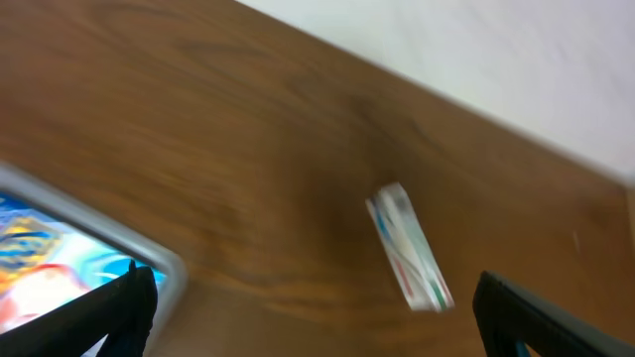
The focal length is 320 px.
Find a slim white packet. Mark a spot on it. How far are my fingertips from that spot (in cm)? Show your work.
Where the fingertips would meet: pixel (313, 295), depth ≈ 9.5 cm
Slim white packet: pixel (409, 249), depth ≈ 31.7 cm
Forward = object depth - fingertip depth = 31.7 - 9.5 = 22.2 cm
Right of the fingertips ≈ 9.4 cm
Down from the fingertips ≈ 3.7 cm
Total distance = √(forward² + right² + down²) = √(22.2² + 9.4² + 3.7²) = 24.4 cm
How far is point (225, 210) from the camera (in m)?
0.33
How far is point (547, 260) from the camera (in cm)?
41.6
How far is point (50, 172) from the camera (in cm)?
29.6
